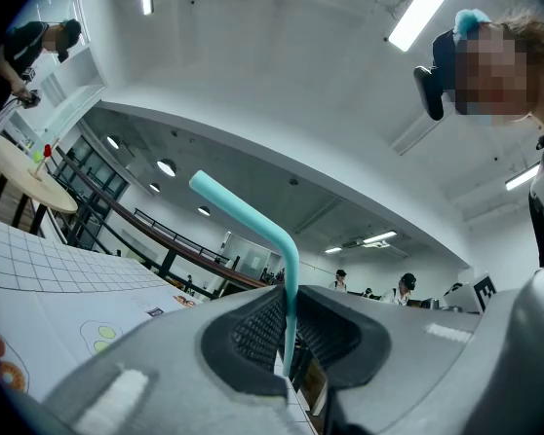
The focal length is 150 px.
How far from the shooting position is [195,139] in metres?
3.337

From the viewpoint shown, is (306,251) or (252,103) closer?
(252,103)

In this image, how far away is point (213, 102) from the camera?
5.122ft

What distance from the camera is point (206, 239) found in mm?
5812

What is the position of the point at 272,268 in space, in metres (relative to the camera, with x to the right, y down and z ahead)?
(0.000, 2.025, 5.726)

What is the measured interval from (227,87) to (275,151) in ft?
4.953

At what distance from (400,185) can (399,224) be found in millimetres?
580

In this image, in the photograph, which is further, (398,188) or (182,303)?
(398,188)

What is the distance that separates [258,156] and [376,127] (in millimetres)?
1997

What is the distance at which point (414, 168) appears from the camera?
1745 mm

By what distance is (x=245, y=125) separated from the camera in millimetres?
1470

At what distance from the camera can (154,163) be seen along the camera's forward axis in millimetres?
4683

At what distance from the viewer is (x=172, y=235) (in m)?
5.680

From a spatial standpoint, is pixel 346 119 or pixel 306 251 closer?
pixel 346 119

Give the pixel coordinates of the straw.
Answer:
(243, 203)

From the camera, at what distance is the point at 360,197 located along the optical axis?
141.1 centimetres

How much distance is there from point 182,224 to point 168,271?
5.714 metres

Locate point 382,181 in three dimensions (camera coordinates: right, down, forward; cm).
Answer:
(137.7, -45.6, 152.3)
